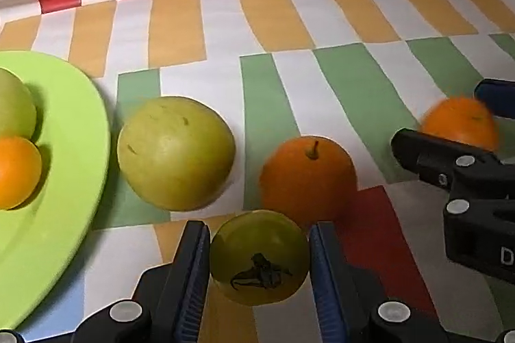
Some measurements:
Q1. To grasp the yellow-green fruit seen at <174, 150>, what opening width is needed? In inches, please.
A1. Approximately 1.9 inches.

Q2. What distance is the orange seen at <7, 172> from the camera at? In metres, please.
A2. Approximately 0.166 metres.

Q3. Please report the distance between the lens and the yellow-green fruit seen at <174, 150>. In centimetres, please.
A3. Approximately 15.9 centimetres.

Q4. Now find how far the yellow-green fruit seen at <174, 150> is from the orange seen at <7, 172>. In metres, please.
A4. Approximately 0.083 metres.

